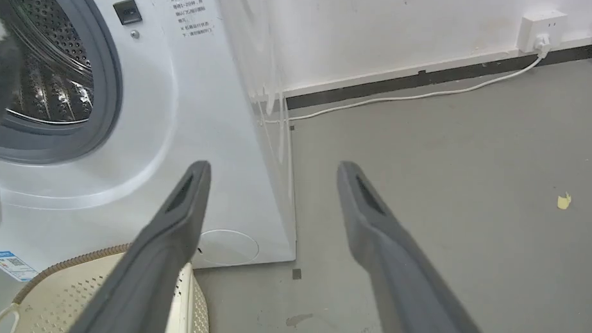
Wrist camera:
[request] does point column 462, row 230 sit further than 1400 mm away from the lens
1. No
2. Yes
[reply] 1. No
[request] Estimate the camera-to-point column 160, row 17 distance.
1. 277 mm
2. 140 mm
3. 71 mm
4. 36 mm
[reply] 1. 277 mm
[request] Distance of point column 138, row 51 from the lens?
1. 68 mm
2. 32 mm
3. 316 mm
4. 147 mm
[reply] 3. 316 mm
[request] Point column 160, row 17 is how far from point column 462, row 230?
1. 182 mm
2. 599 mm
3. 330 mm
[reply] 2. 599 mm
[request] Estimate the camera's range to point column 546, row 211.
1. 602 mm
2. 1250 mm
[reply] 1. 602 mm
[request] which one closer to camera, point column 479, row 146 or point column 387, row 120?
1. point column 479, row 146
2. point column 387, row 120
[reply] 1. point column 479, row 146
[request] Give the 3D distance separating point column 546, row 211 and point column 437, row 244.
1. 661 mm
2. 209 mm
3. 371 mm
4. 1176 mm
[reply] 2. 209 mm
